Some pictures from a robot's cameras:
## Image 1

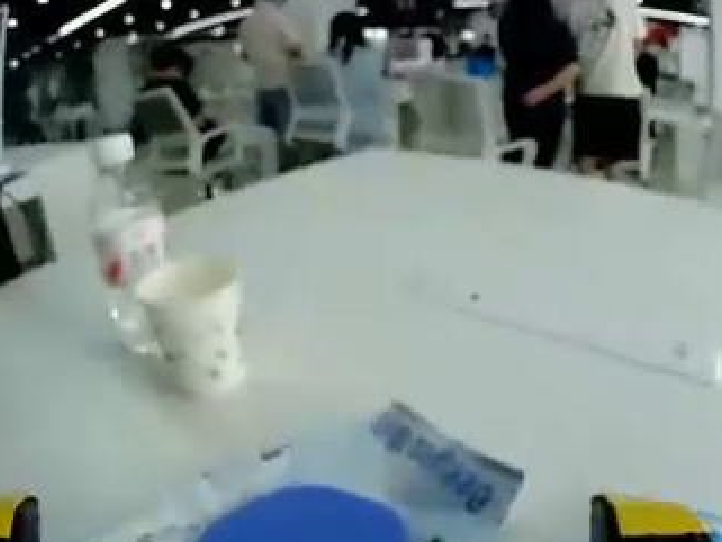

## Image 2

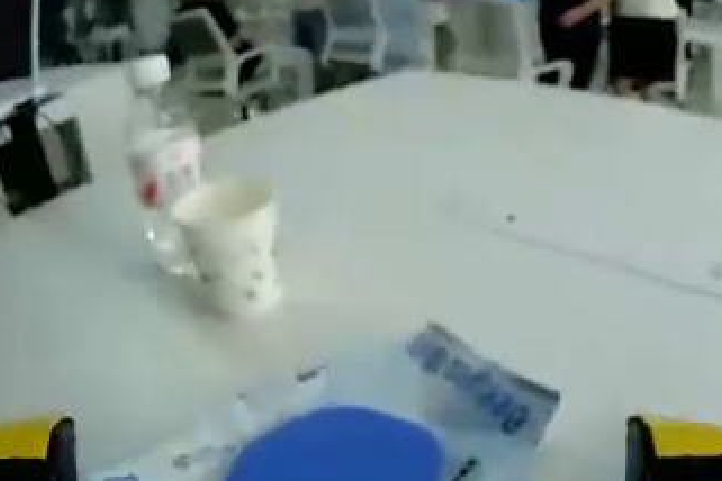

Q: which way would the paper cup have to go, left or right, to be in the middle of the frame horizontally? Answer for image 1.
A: right
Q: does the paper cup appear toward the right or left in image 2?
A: left
